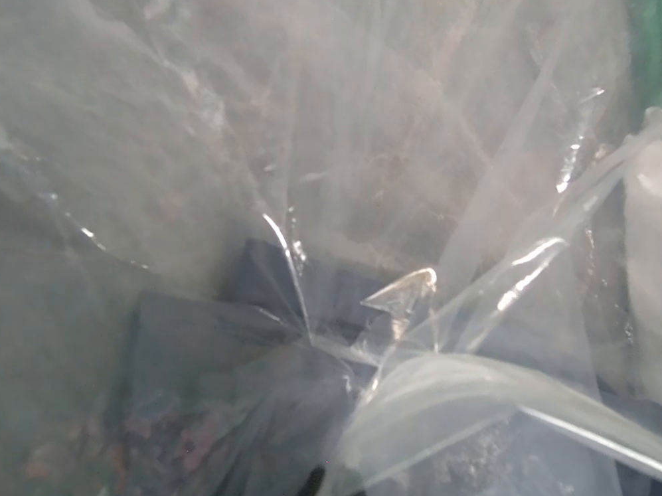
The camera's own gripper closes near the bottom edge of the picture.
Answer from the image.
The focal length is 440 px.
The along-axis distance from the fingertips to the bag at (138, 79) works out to 5.9cm.
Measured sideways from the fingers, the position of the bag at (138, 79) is 5.4cm left.
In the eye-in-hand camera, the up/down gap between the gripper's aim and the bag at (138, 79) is 7.0cm up.
